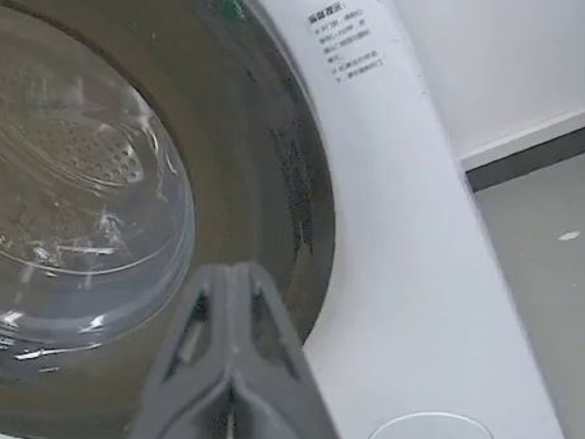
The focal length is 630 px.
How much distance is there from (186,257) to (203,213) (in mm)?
75

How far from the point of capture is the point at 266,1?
372mm

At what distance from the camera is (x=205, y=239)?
43.8 cm

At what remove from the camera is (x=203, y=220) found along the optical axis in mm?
429

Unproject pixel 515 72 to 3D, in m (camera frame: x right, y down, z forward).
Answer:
(0.300, -0.201, 0.913)

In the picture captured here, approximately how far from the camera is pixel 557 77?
36.07 inches

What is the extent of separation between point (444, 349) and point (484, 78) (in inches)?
20.42

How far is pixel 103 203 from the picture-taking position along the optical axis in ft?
1.64

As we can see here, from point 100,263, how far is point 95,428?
14.9 cm

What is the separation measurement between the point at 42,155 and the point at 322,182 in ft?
0.76

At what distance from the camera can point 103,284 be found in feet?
1.77

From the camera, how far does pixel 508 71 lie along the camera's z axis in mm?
911

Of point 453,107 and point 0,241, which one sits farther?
point 453,107

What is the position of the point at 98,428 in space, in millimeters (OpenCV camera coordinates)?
(-174, 186, 540)

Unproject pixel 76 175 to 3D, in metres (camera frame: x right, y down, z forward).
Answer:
(-0.172, -0.036, 0.486)

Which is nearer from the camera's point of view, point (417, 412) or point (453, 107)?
point (417, 412)

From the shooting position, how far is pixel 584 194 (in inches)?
36.33

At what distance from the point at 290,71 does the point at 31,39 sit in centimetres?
18.7

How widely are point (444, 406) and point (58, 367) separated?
33.8cm

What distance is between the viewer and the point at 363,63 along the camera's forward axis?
39.0cm
